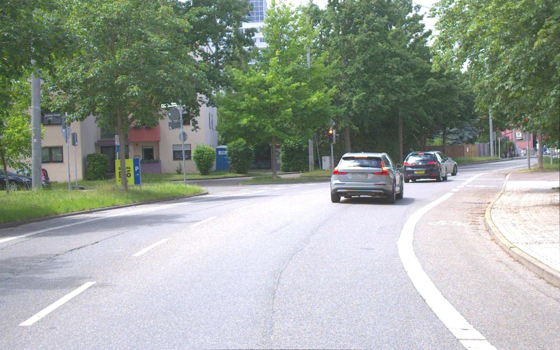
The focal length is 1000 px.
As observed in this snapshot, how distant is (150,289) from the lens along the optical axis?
11384 millimetres

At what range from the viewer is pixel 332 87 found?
69836 millimetres

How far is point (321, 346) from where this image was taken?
26.4 feet

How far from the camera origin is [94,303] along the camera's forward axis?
1031cm

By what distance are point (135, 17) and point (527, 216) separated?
19500 millimetres

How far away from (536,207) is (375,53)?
42693mm

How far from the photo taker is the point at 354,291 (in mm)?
11326

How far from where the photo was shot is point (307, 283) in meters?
12.0

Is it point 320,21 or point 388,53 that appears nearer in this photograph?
point 320,21

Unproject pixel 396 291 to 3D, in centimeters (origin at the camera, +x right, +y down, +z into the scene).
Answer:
(134, 135, 1132)

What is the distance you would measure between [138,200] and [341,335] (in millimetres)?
26444

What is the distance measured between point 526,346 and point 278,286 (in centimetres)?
389

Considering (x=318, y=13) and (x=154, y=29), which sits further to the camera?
(x=318, y=13)

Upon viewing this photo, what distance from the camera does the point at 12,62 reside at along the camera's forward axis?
83.1 ft

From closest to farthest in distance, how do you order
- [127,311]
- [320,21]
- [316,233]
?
[127,311], [316,233], [320,21]

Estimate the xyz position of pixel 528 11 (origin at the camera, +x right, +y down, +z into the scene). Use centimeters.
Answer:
(557, -354, 2225)

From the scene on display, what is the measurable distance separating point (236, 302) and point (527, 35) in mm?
14814

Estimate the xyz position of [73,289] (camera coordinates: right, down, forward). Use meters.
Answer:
(-2.35, 1.35, 11.47)

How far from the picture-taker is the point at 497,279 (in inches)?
501

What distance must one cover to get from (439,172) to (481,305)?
36202mm

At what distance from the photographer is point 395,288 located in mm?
11685

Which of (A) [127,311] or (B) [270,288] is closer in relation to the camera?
(A) [127,311]

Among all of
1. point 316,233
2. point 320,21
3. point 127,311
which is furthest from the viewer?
point 320,21
